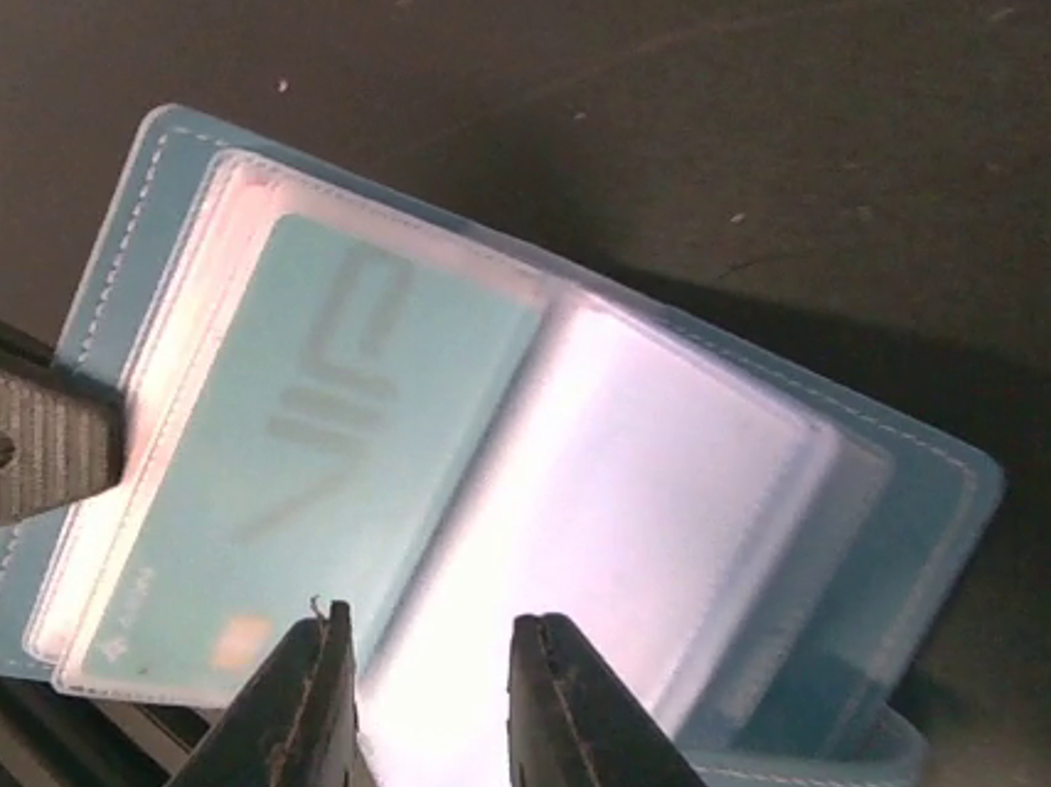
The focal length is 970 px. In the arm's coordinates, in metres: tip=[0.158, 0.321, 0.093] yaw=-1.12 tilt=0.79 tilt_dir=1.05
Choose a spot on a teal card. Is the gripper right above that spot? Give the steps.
Teal card: pixel (367, 365)
Spot straight below the gripper: (671, 597)
Error right in the image ≈ -0.031 m
Error up in the image ≈ 0.037 m
Image right, in the arm's axes = (cos(yaw), sin(yaw)) = (cos(-1.12), sin(-1.12)) = (0.436, -0.900)
Image up, in the arm's axes = (-sin(yaw), cos(yaw)) = (0.900, 0.436)
Move = error right × image right + error up × image up = -0.031 × (0.436, -0.900) + 0.037 × (0.900, 0.436) = (0.020, 0.044) m
Target = tip + move = (0.158, 0.321) + (0.020, 0.044) = (0.178, 0.365) m
Distance to move = √(0.020² + 0.044²) = 0.048 m
Lined up (within 0.02 m)? 0.048 ≥ 0.02, so no
